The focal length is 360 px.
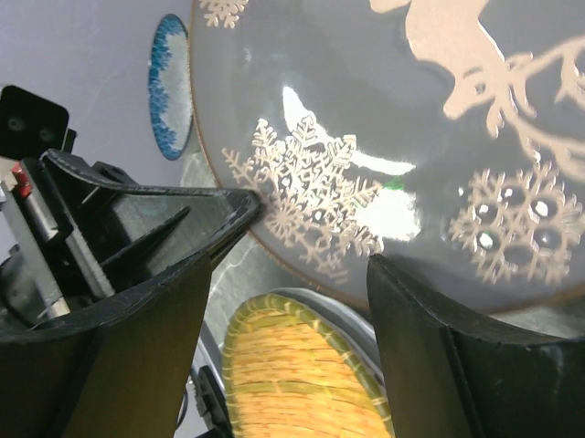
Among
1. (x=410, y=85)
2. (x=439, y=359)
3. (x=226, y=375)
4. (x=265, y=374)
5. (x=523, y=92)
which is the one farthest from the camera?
(x=226, y=375)

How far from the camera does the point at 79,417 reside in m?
0.07

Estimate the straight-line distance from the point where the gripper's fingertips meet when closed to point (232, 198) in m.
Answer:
0.05

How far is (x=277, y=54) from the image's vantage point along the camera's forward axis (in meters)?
0.16

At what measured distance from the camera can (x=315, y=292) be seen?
0.646 ft

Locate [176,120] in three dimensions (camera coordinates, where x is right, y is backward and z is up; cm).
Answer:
(-12.0, -35.2, 9.5)

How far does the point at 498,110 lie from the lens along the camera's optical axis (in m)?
0.11

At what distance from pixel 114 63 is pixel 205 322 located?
1.038ft

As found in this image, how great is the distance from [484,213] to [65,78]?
0.41 meters

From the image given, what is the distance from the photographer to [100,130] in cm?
40.9

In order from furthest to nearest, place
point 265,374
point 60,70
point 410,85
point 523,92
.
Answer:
point 60,70 → point 265,374 → point 410,85 → point 523,92

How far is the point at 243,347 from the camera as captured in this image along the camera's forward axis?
0.25 meters

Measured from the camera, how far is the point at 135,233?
0.601 feet

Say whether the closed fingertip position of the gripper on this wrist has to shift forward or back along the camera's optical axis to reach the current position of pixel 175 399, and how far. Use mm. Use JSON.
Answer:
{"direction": "back", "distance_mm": 41}

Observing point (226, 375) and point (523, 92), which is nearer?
point (523, 92)

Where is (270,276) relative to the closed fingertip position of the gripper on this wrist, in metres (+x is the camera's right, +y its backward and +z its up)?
(-0.020, -0.166, -0.033)

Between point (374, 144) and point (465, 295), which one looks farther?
point (374, 144)

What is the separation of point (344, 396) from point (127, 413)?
0.13m

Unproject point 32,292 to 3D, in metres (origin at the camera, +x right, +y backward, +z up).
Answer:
(-0.137, -0.182, -0.039)

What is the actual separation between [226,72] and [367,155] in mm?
88

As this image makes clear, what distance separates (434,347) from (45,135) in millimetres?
250

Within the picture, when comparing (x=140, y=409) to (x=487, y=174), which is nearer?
(x=140, y=409)

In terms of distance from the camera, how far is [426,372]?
7.7cm

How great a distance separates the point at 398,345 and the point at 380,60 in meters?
0.10

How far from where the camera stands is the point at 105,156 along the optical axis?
0.43 meters

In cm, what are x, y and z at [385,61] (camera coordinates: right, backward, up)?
(3.2, -13.4, 5.9)

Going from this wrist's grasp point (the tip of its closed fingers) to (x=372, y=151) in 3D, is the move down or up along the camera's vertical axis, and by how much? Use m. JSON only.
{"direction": "up", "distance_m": 0.044}
